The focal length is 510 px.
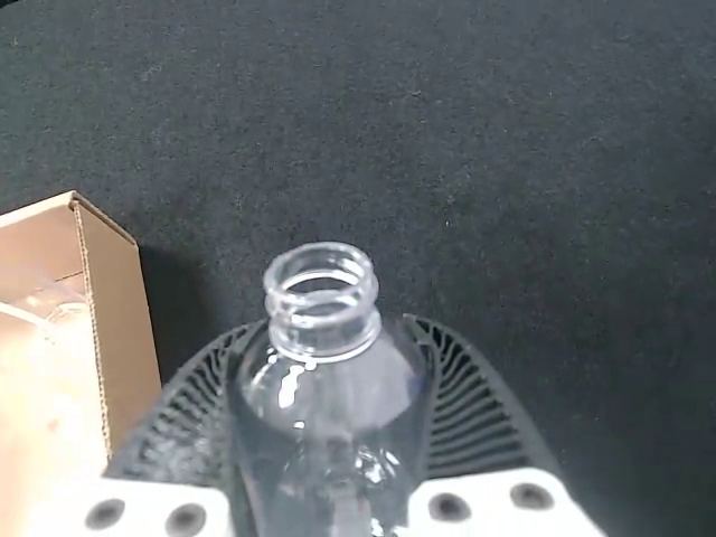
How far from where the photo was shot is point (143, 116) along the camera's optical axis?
277 mm

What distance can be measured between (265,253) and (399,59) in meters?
0.124

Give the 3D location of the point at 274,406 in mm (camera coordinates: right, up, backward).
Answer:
(-19, -35, -125)

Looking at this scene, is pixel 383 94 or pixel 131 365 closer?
pixel 131 365

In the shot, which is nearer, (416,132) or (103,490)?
(103,490)

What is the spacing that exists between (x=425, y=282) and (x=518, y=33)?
144 mm

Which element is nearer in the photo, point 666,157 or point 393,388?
point 393,388

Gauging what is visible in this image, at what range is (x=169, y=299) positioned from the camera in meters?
0.239

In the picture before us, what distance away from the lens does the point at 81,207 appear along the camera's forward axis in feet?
0.682

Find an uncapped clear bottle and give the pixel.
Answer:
[321,300]

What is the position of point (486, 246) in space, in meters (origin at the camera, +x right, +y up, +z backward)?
(0.059, 0.008, -0.223)

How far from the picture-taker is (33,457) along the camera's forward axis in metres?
0.224

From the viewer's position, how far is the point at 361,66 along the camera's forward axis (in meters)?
0.268

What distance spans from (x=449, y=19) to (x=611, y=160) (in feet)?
0.375

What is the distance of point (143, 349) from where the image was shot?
0.709ft

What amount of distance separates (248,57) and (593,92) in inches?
7.07

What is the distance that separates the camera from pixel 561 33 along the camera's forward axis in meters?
0.261

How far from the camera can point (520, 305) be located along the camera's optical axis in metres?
0.212
